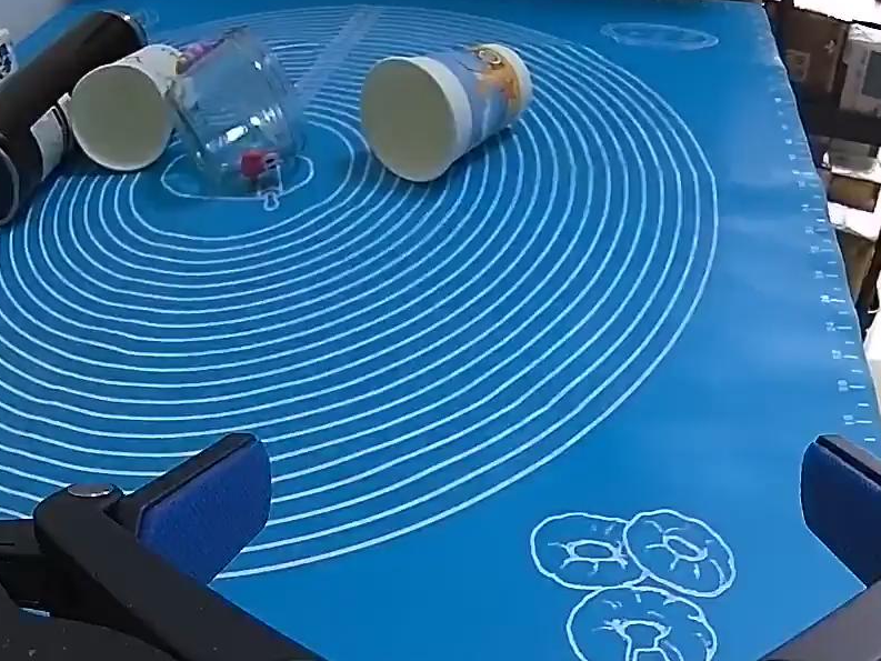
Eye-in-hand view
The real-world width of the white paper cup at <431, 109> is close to 0.059 m.
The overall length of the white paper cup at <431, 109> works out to 0.101 m.
